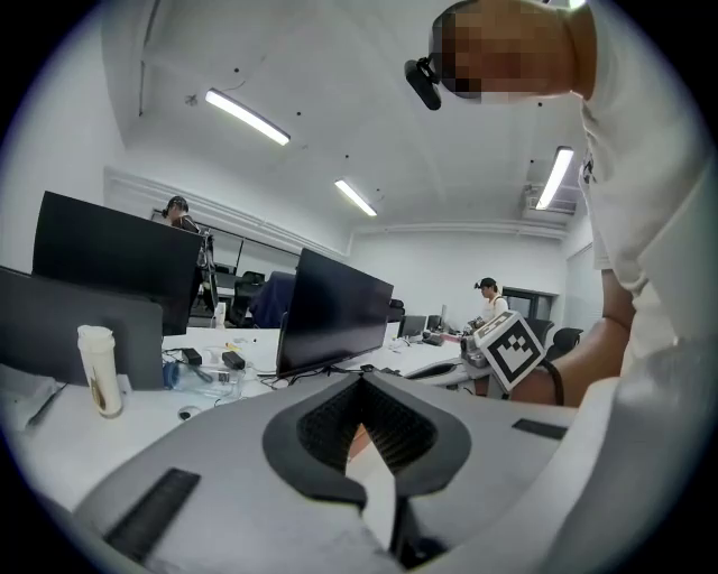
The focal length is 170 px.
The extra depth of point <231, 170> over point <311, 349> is 6 feet.
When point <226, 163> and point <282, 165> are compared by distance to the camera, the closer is point <226, 163>.
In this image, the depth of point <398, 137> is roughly 7 feet.
